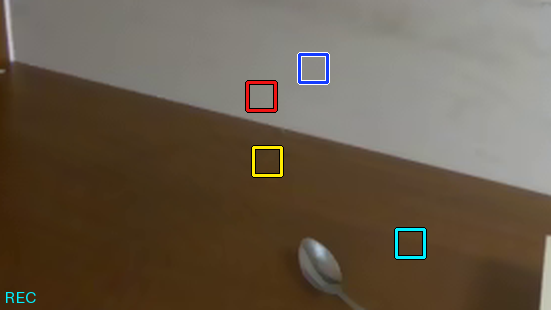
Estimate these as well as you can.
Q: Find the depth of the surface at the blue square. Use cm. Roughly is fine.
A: 64 cm
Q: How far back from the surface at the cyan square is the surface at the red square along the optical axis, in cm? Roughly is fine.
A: 19 cm
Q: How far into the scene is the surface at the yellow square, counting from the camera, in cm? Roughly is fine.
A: 60 cm
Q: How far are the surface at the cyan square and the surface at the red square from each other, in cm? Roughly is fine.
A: 26 cm
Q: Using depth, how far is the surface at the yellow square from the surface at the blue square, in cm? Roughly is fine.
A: 11 cm
